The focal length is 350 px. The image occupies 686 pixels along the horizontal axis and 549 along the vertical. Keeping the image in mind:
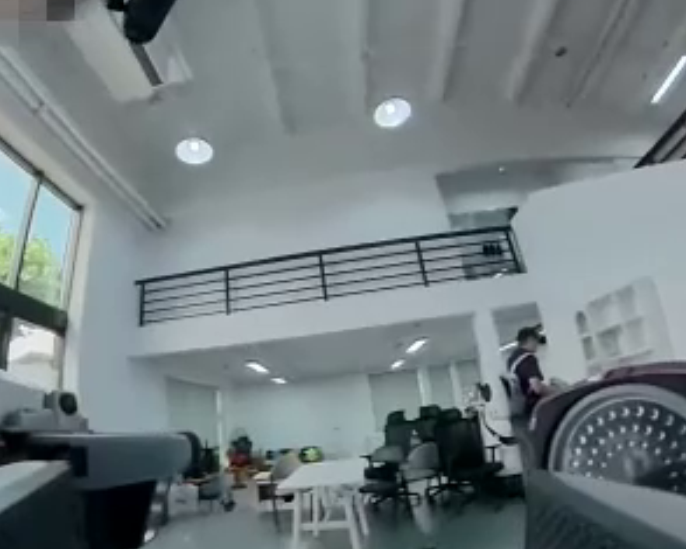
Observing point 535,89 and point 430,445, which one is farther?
point 535,89

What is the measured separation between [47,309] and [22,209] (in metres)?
1.302

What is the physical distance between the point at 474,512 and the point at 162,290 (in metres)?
5.374

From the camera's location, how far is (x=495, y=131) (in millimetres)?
6175

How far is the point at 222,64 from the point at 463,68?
12.724ft

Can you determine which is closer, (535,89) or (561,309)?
(561,309)

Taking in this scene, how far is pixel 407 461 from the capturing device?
3.445 metres

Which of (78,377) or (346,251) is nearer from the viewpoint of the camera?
(78,377)

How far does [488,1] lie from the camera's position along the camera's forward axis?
4434mm

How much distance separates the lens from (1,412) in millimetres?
141

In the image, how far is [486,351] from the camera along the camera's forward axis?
470.1 centimetres

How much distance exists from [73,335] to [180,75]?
358.5 centimetres

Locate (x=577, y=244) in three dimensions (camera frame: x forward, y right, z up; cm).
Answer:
(379.4, 271.1, 38.2)

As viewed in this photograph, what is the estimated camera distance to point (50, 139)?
11.312 feet

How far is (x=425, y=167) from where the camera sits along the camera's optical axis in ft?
19.555

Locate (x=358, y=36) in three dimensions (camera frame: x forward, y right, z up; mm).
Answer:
(4630, 296, 3412)

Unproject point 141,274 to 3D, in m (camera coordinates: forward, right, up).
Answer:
(5.425, -3.444, 0.046)

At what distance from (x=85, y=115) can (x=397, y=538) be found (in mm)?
6388

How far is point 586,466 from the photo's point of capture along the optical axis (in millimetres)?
367

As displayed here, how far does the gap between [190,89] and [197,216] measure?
2.106 meters

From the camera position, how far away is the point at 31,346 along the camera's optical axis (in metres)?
3.115
